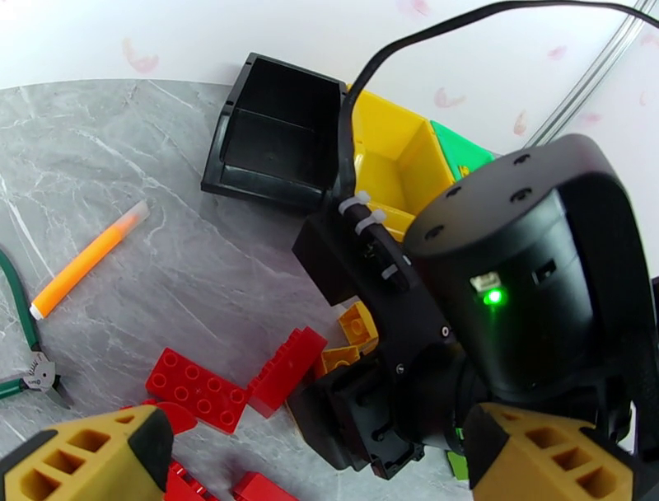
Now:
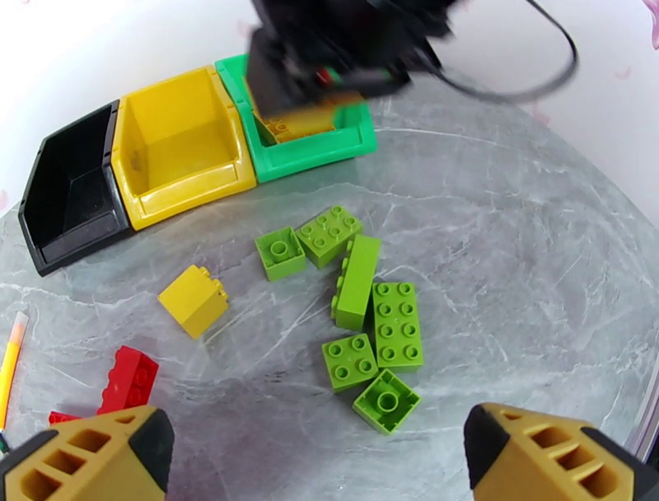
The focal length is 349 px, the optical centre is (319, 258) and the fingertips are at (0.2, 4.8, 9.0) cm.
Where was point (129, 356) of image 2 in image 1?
[315, 342]
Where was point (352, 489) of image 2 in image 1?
out of view
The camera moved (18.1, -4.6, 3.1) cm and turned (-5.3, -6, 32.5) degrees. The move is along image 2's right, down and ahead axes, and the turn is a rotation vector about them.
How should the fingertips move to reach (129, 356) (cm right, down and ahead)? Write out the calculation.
Same point in image 1: (315, 342)
Lens distortion: too large to triangulate
Estimated depth ~ 20.9 cm
Right of the camera ~ -13.4 cm
Down from the camera ~ 6.9 cm
Offset = (right, down, depth) - fingertips = (-13.4, 6.9, 20.9) - (0.2, 4.8, 9.0) = (-13.6, 2.1, 11.9) cm
Between the fingers? no
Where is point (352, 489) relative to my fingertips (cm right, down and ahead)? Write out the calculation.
Same point in image 1: out of view, so can't triangulate
Estimated depth ~ 18.7 cm
Right of the camera ~ 2.1 cm
Down from the camera ~ 15.1 cm
Offset = (right, down, depth) - fingertips = (2.1, 15.1, 18.7) - (0.2, 4.8, 9.0) = (1.9, 10.3, 9.7) cm
Between the fingers? no
